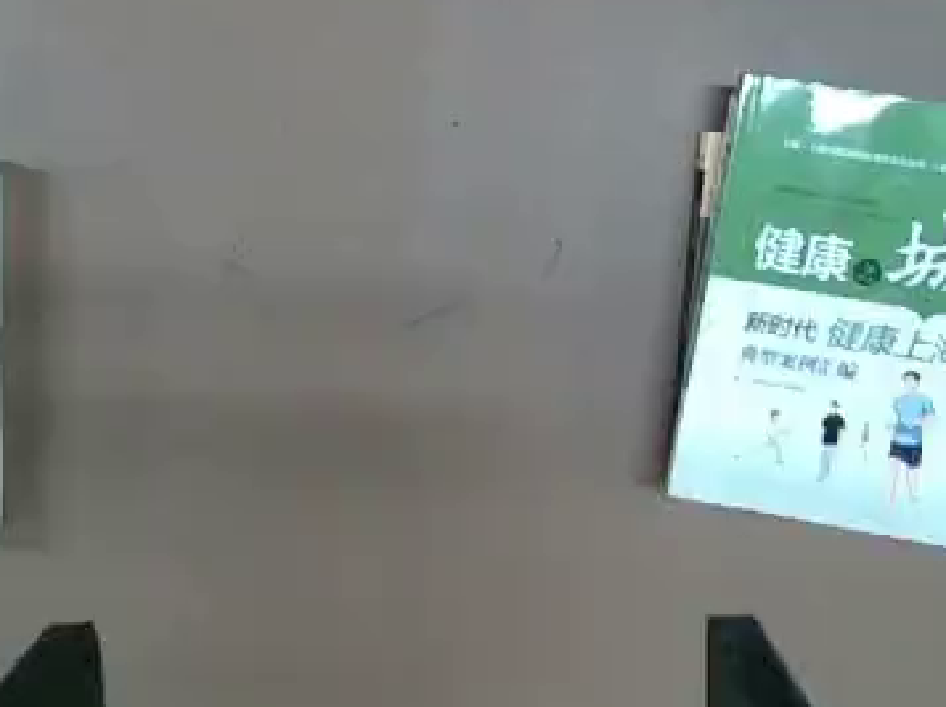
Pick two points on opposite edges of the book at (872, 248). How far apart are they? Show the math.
Real size ≈ 24.2 cm
Edge pixels: (821, 521), (900, 100)
Size in the image = √((900 − 821)² + (521 − 100)²) = 428 px
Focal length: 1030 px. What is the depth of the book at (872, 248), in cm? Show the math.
Depth = focal length × real size / size in the image = 1030 × 24.2 / 428 = 58.2 cm
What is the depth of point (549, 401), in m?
0.62
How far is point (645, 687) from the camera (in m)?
0.63
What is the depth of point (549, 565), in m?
0.63
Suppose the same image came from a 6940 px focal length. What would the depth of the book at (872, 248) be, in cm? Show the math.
Depth = focal length × real size / size in the image = 6940 × 24.2 / 428 = 392.4 cm
